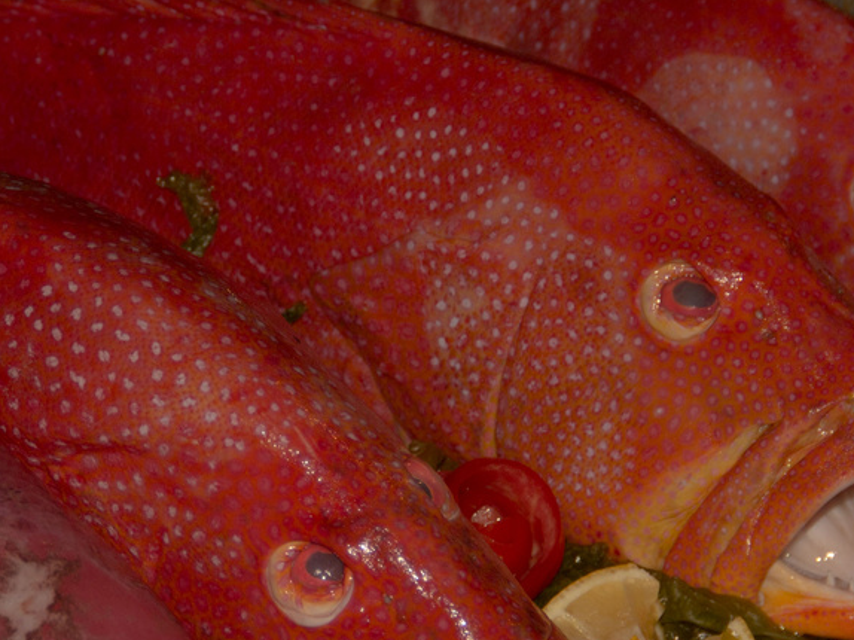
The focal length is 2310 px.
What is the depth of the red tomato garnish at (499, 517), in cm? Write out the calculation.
Edges: (461, 462), (554, 576)
True span ≈ 14.7 cm
Span in the image = sqrt((554 - 461)^2 + (576 - 462)^2) = 147 px
Distance = focal length * true span / span in the image = 2310 * 14.7 / 147 = 231.0 cm
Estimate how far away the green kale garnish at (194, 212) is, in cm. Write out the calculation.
Edges: (169, 171), (202, 256)
True span ≈ 9.7 cm
Span in the image = sqrt((202 - 169)^2 + (256 - 171)^2) = 91 px
Distance = focal length * true span / span in the image = 2310 * 9.7 / 91 = 246.2 cm
